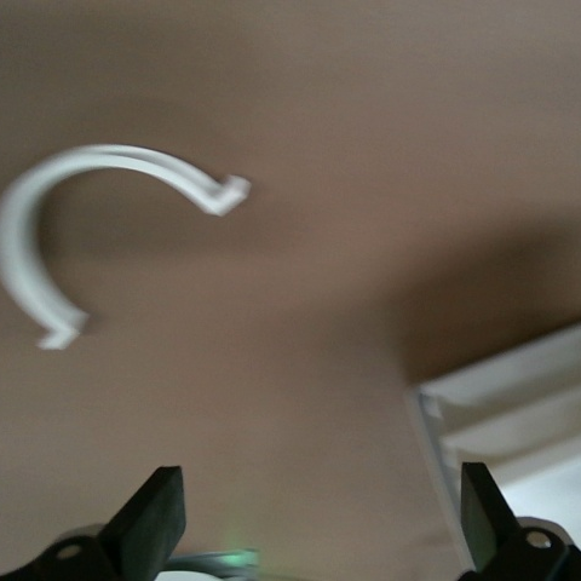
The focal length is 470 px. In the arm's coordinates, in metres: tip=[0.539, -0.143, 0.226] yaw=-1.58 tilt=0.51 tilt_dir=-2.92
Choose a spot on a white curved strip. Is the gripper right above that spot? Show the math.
White curved strip: pixel (18, 263)
Spot straight below the gripper: (299, 212)
Offset right in the picture: about -0.197 m
Offset up in the picture: about -0.013 m
Picture right, in the arm's axes = (cos(yaw), sin(yaw)) = (cos(-1.58), sin(-1.58)) = (-0.009, -1.000)
Picture up, in the arm's axes = (-sin(yaw), cos(yaw)) = (1.000, -0.009)
Move = offset right * picture right + offset up * picture up = -0.197 * (-0.009, -1.000) + (-0.013) * (1.000, -0.009) = (-0.011, 0.197) m
New position = tip + move = (0.539, -0.143) + (-0.011, 0.197) = (0.528, 0.054) m
Distance to move = sqrt((-0.011)^2 + 0.197^2) = 0.197 m
Lined up (within 0.02 m)? 0.197 >= 0.02, so no
